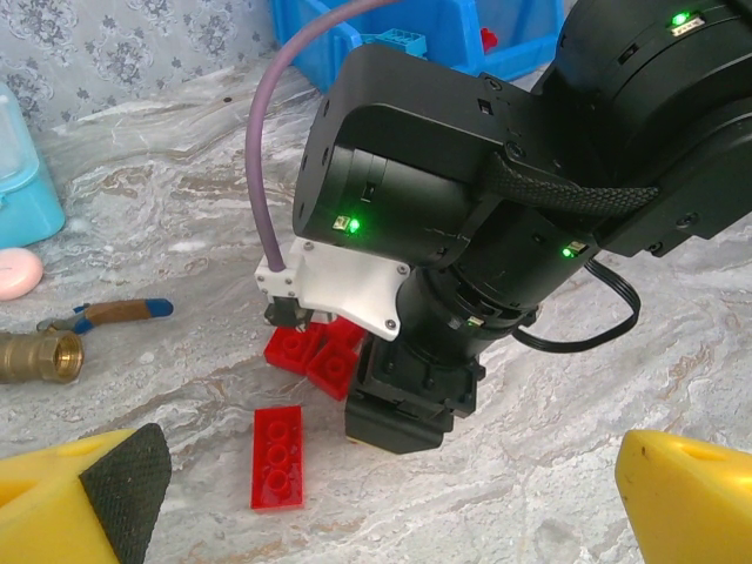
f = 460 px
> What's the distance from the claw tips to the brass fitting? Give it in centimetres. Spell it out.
thirty-three centimetres
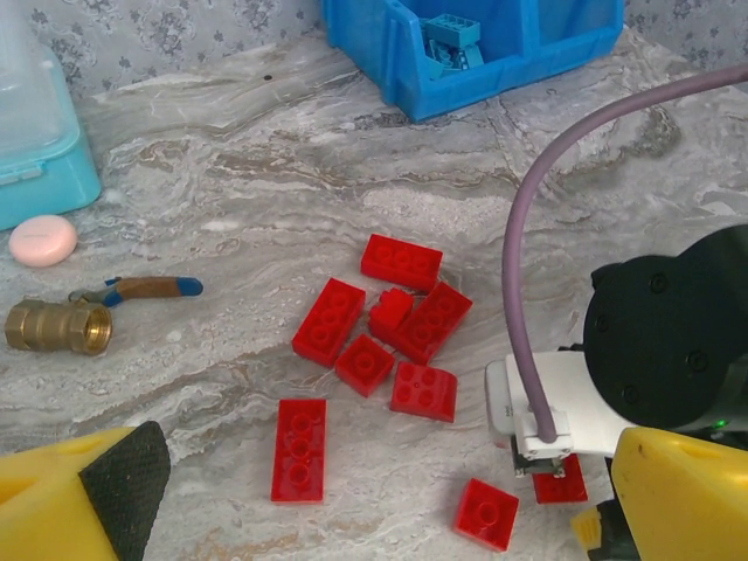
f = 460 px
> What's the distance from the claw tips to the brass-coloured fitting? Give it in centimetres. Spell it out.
thirty-three centimetres
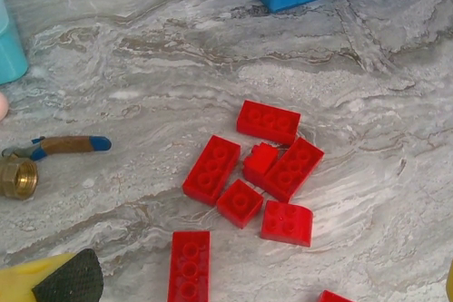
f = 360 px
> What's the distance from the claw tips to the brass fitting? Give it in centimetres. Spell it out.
thirty-one centimetres
